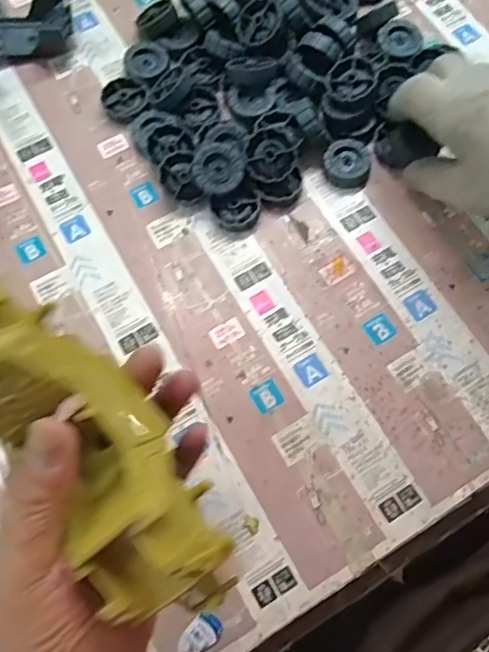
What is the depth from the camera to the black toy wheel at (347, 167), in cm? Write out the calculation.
Edges: (347, 138), (347, 189)
Physical span parallel to the image plane ≈ 4.1 cm
Span in the image = 189 - 138 = 51 px
Focal length ≈ 540 px
Depth = focal length * physical span / span in the image = 540 * 4.1 / 51 = 43.4 cm
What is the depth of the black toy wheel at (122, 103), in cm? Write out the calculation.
Edges: (105, 114), (141, 84)
Physical span parallel to the image plane ≈ 3.9 cm
Span in the image = sqrt((141 - 105)^2 + (114 - 84)^2) = 47 px
Depth = focal length * physical span / span in the image = 540 * 3.9 / 47 = 44.8 cm
